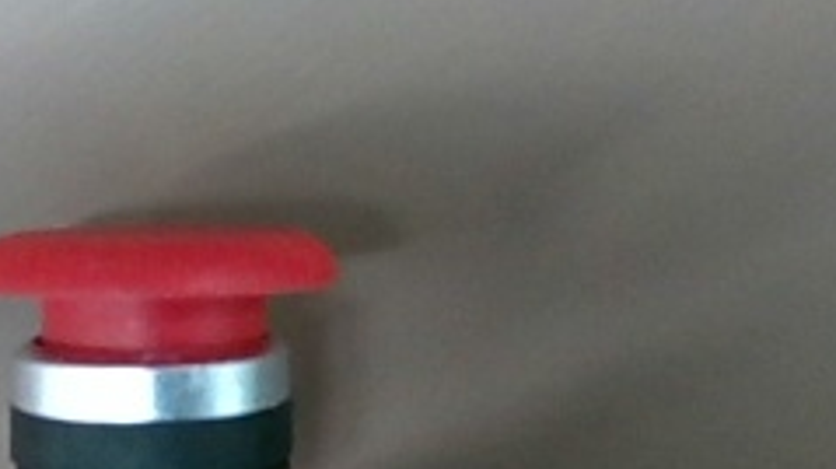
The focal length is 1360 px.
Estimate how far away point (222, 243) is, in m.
0.137
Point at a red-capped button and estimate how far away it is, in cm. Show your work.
Pixel: (131, 295)
Opposite edges: (152, 229), (152, 362)
Apparent size = 362 - 229 = 133 px
Real size ≈ 1.3 cm
Depth = focal length * real size / apparent size = 1360 * 1.3 / 133 = 13.3 cm
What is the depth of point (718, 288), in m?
0.164
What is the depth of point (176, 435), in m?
0.133
